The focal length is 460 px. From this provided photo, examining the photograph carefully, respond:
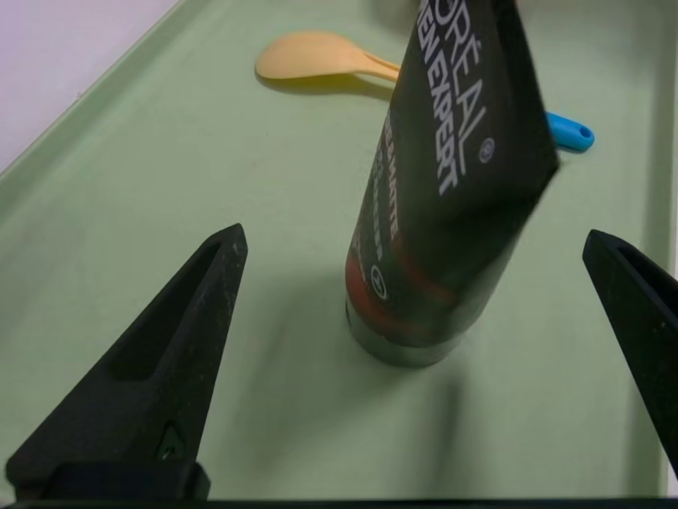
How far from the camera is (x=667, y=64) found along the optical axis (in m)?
0.25

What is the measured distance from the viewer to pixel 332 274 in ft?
0.61

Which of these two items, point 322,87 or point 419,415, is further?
point 322,87

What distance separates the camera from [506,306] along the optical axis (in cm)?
17.9

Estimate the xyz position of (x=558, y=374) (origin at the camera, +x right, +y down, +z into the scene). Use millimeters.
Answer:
(83, 45, 164)

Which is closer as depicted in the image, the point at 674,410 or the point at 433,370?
the point at 674,410

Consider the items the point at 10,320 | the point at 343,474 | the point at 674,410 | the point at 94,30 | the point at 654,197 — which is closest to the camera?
the point at 674,410

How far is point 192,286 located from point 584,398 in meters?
0.14

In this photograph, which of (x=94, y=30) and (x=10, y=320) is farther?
(x=94, y=30)

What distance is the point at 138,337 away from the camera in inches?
3.34

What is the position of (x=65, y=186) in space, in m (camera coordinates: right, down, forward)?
(-0.120, -0.030, 0.212)

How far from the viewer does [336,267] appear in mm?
189

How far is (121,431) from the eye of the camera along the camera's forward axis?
0.07 metres

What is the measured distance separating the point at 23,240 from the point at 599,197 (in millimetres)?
253

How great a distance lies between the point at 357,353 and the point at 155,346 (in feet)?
0.32

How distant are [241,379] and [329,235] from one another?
68mm

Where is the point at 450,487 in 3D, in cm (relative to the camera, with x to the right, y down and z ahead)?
(3.7, 7.7, 14.7)

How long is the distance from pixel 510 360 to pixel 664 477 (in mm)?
62

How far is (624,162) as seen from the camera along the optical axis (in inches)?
8.49

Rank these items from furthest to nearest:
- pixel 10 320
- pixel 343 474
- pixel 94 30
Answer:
pixel 94 30, pixel 10 320, pixel 343 474

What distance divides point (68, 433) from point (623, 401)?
0.17 m

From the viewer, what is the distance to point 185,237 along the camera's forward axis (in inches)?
7.77

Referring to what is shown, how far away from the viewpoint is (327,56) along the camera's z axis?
0.779 feet
